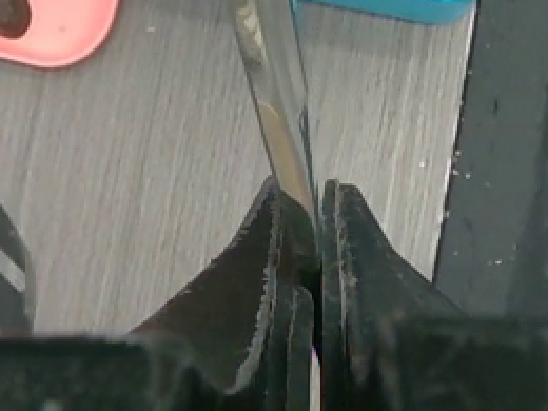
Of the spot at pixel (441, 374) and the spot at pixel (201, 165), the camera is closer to the spot at pixel (441, 374).
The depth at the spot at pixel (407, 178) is 441 millimeters.
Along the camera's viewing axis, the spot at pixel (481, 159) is 436 millimeters out.
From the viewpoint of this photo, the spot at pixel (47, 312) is 456 millimeters away.
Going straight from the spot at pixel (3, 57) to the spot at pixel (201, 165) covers 122 millimeters.
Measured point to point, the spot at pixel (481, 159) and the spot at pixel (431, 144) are 28 millimeters apart.
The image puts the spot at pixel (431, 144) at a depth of 439 millimeters.
